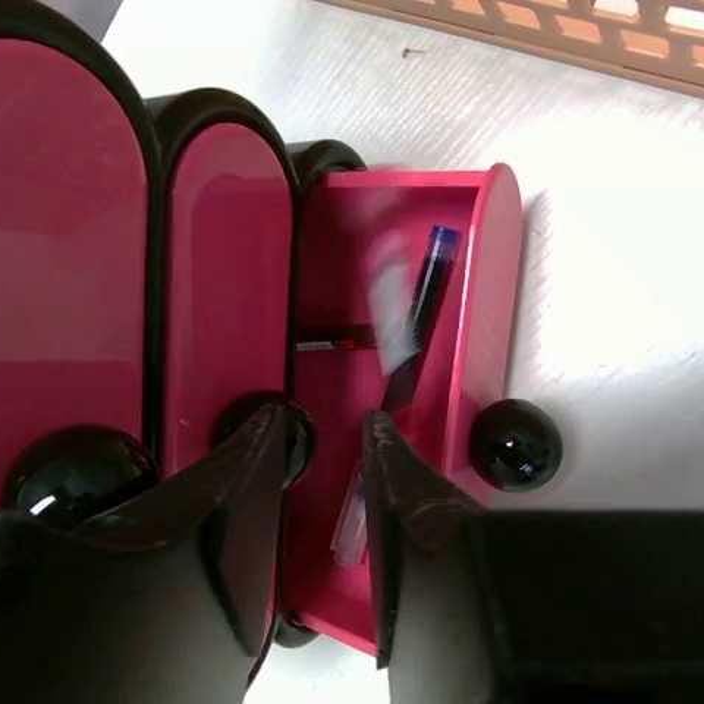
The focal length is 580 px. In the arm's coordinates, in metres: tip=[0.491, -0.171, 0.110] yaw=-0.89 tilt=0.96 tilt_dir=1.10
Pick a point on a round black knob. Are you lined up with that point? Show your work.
Round black knob: pixel (515, 446)
Going straight down, the gripper lands at: (439, 393)
Error right in the image ≈ 0.035 m
Error up in the image ≈ -0.012 m
Image right, in the arm's axes = (cos(yaw), sin(yaw)) = (cos(-0.89), sin(-0.89)) = (0.629, -0.777)
Image up, in the arm's axes = (-sin(yaw), cos(yaw)) = (0.777, 0.629)
Move = error right × image right + error up × image up = 0.035 × (0.629, -0.777) + (-0.012) × (0.777, 0.629) = (0.013, -0.035) m
Target = tip + move = (0.491, -0.171) + (0.013, -0.035) = (0.504, -0.206) m
Length of the move = √(0.013² + (-0.035)²) = 0.037 m
Lined up (within 0.02 m)? 0.037 ≥ 0.02, so no
